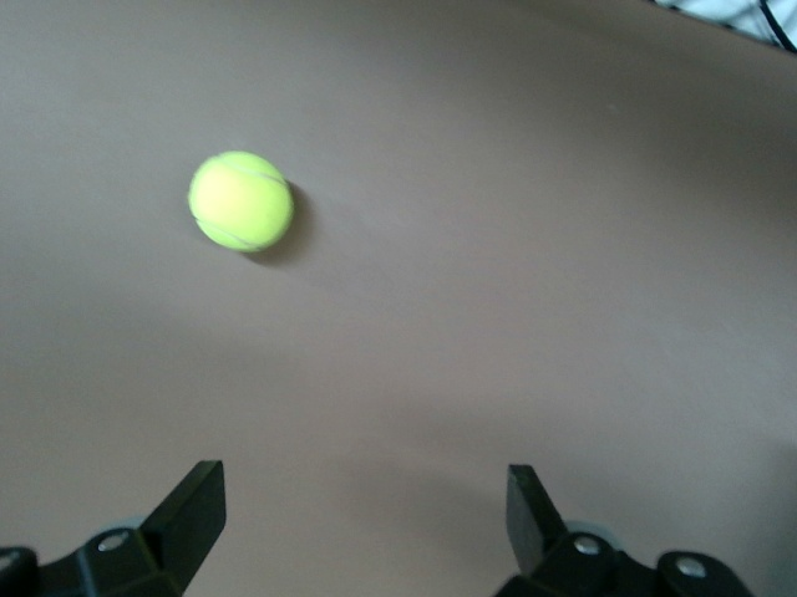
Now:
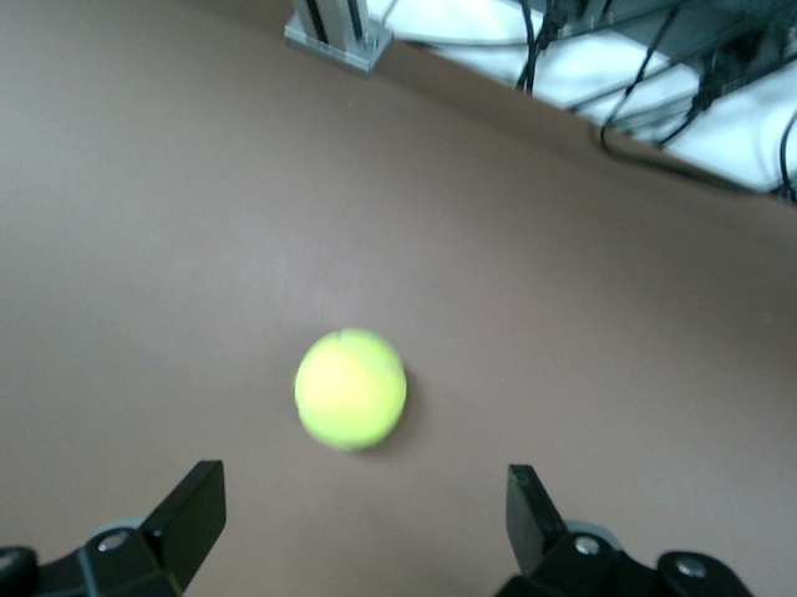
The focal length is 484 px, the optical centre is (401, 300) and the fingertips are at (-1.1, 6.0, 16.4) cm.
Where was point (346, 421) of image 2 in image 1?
[240, 229]
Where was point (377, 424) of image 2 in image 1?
[269, 232]
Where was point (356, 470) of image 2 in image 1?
[254, 272]
